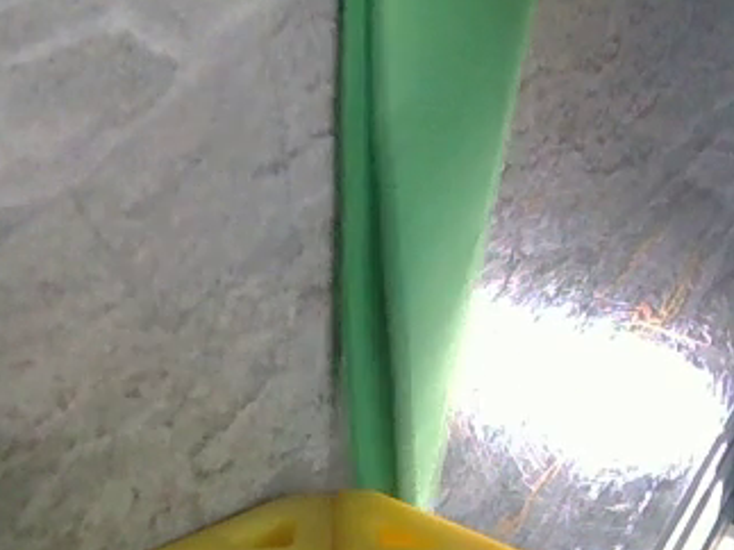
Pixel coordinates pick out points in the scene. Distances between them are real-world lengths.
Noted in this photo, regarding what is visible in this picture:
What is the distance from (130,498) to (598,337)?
0.320 ft

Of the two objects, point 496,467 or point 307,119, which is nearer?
point 307,119

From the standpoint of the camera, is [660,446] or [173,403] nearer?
[173,403]

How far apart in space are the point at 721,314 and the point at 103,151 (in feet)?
0.605

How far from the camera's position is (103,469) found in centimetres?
7.0

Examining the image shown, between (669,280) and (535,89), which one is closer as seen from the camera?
(535,89)

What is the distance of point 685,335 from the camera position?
0.634ft

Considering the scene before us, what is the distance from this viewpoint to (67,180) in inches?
2.32

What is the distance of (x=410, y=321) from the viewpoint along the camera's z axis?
9.8cm

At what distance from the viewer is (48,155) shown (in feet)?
0.188

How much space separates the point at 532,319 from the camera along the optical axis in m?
0.128

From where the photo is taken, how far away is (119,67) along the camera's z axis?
5.9cm

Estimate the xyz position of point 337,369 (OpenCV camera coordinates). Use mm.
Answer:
(-3, 9, 92)

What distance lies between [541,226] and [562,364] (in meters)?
0.030

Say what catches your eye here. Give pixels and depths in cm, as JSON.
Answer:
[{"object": "paper", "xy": [428, 117], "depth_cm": 8.9}]

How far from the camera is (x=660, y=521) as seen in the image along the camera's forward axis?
0.226 metres

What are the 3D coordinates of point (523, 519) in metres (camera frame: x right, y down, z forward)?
(0.025, 0.039, 0.150)

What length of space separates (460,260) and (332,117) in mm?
30
